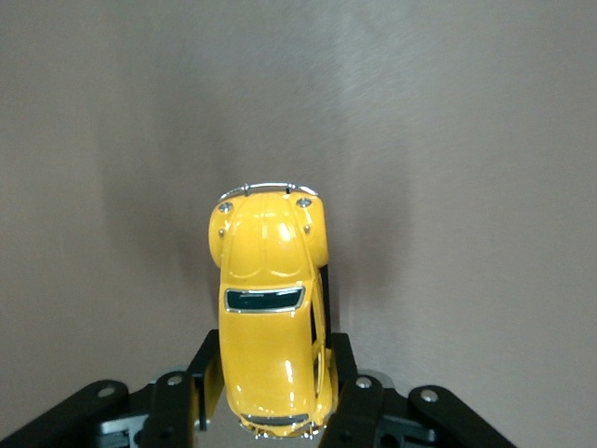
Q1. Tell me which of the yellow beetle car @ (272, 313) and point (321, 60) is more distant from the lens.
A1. point (321, 60)

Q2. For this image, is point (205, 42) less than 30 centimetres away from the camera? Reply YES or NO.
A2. YES

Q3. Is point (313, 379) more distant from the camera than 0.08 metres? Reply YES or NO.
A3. YES

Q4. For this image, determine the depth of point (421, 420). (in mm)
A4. approximately 102 millimetres

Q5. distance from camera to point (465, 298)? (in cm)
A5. approximately 16.6 centimetres

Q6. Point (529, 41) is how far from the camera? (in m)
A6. approximately 0.150 metres

